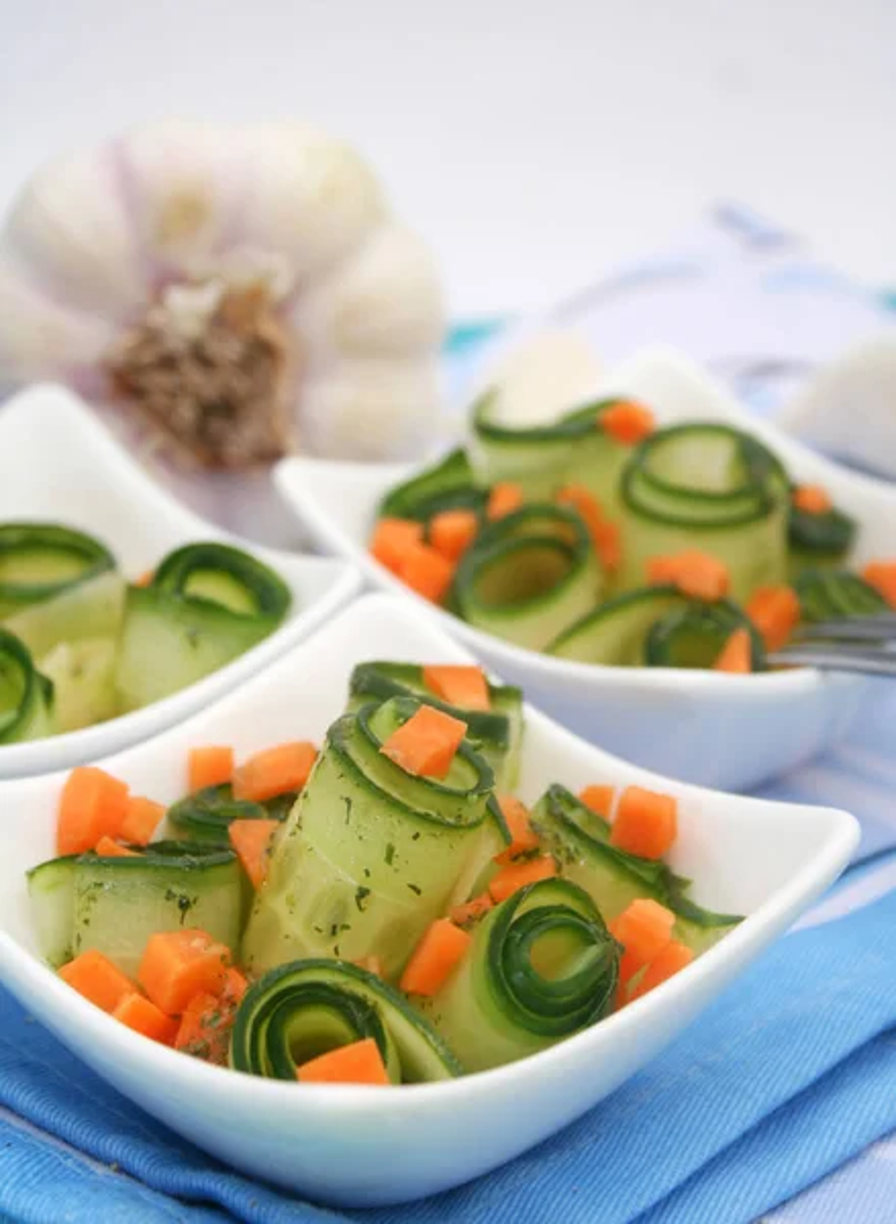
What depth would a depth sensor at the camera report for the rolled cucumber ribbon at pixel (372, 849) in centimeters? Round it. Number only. 23
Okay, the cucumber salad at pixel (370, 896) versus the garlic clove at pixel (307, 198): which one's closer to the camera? cucumber salad
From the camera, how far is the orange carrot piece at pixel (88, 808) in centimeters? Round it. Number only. 25
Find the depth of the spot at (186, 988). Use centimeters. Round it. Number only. 23
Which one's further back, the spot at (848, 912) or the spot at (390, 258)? spot at (390, 258)
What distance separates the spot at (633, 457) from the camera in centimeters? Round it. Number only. 33
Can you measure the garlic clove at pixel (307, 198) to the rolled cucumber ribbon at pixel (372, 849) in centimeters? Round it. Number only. 16
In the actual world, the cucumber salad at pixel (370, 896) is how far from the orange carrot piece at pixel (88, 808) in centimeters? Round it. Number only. 4
